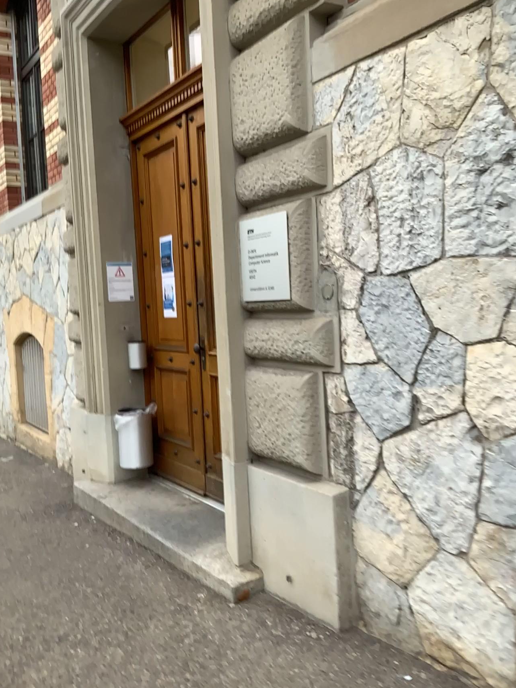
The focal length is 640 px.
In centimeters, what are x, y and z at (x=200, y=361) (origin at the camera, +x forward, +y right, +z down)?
(433, -39, 12)

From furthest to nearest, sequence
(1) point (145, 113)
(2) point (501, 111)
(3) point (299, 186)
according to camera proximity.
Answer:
(1) point (145, 113), (3) point (299, 186), (2) point (501, 111)

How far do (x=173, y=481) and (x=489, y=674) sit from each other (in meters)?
3.00

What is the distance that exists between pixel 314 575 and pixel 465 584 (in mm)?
791

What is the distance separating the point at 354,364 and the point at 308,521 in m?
0.77

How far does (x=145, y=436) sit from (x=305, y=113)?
295cm

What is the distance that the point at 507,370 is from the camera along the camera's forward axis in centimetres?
210

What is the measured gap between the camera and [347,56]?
257 centimetres

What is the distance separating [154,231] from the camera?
16.1ft

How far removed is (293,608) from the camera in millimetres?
3057

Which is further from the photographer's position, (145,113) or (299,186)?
(145,113)

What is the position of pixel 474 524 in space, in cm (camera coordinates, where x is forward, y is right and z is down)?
(227, 76, 63)

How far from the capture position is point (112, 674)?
266cm

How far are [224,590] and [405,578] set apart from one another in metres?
1.07

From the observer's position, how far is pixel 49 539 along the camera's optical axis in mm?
4311

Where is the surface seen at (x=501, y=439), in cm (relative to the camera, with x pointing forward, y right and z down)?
(215, 81, 32)

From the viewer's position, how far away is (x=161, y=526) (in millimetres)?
4055

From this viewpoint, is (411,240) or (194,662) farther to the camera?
(194,662)

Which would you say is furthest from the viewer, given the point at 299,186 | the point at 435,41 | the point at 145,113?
the point at 145,113

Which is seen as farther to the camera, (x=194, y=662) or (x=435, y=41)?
(x=194, y=662)

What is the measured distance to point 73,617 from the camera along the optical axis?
10.5 feet

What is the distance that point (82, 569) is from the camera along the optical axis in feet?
12.5

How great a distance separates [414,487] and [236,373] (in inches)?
45.5
